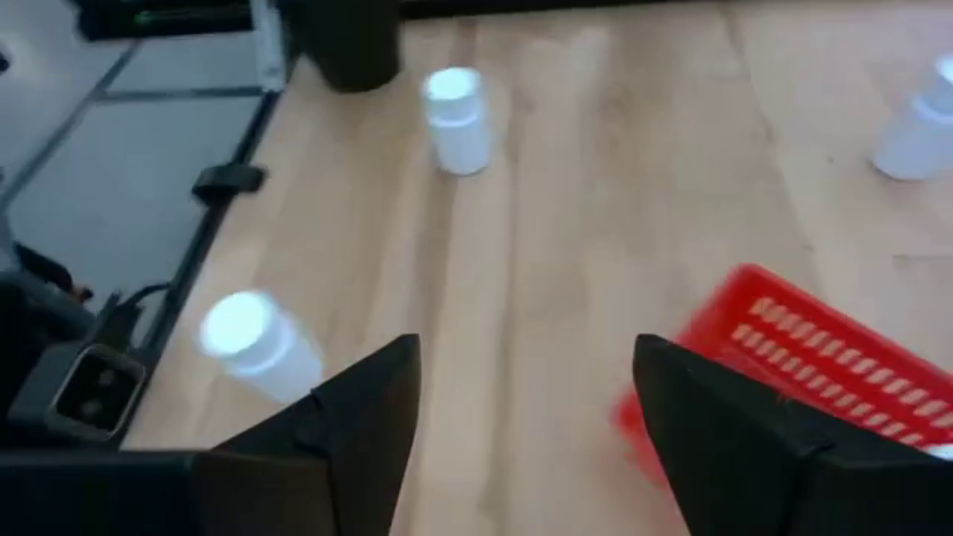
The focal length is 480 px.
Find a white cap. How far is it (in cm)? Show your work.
Position in the image: (243, 325)
Edges: (200, 329), (283, 329)
Apparent size = 283 - 200 = 83 px
Real size ≈ 4.0 cm
Depth = focal length × real size / apparent size = 480 × 4.0 / 83 = 23.1 cm
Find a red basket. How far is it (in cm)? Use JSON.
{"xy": [763, 328], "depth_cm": 25.0}
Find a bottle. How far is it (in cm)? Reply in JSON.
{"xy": [270, 355], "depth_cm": 24.1}
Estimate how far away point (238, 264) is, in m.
0.345
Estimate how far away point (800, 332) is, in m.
0.235
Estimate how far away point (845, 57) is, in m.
0.392
